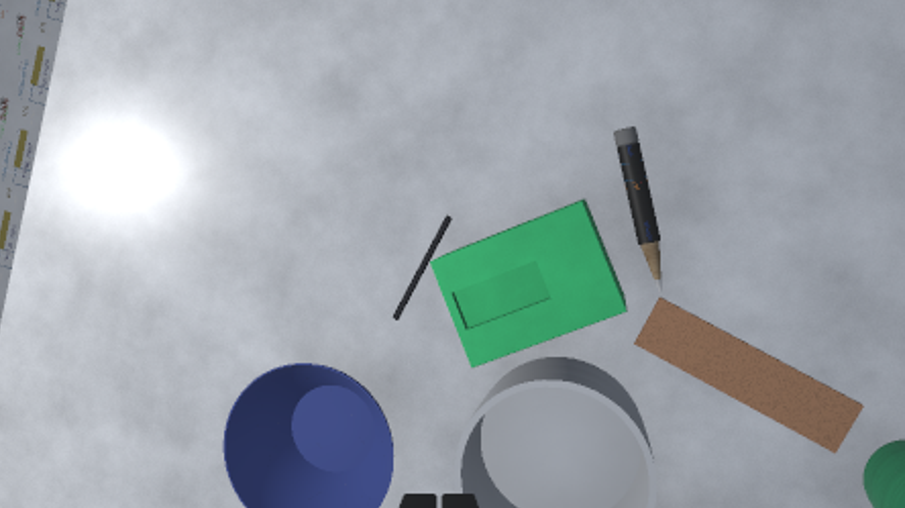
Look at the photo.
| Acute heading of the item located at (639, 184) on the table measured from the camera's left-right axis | 77° |
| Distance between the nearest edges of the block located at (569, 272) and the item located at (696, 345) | 2.0 cm |
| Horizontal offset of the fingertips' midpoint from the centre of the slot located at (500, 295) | 3.3 cm |
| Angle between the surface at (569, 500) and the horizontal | 0° |
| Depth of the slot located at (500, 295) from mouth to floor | 0.8 cm |
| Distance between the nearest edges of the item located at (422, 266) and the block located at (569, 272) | 0.9 cm |
